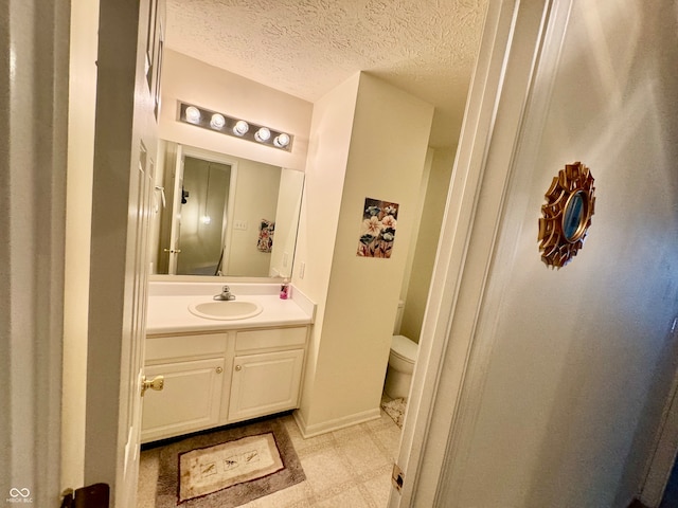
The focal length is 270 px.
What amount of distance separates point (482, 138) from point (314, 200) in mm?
1518

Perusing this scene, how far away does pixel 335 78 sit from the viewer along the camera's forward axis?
1712mm

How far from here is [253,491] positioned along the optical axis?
1.44 m

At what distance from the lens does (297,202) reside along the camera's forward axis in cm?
220

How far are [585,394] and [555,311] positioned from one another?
1.62ft

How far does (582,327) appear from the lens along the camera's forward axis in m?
0.88

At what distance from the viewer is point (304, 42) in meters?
1.39

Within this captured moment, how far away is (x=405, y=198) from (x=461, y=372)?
4.82 feet

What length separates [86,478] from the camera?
390 mm

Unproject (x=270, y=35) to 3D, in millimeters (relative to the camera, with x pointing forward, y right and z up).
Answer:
(1375, -352, 1128)

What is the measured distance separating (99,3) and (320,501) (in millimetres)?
2002

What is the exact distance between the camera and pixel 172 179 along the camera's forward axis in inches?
72.0

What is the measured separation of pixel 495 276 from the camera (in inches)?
23.2

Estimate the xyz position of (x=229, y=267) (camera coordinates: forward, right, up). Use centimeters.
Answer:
(208, -85, -10)

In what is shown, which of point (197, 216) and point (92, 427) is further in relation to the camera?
point (197, 216)

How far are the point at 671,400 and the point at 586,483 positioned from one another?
850mm

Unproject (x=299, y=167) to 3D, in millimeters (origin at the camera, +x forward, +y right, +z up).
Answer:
(2168, -323, 702)

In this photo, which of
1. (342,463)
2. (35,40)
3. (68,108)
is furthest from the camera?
(342,463)

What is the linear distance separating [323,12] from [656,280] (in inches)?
72.2

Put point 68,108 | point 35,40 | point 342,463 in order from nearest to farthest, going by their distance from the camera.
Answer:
1. point 35,40
2. point 68,108
3. point 342,463

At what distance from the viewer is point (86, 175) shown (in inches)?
13.6

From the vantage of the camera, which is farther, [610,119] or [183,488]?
[183,488]

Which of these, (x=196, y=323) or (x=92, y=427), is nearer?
(x=92, y=427)
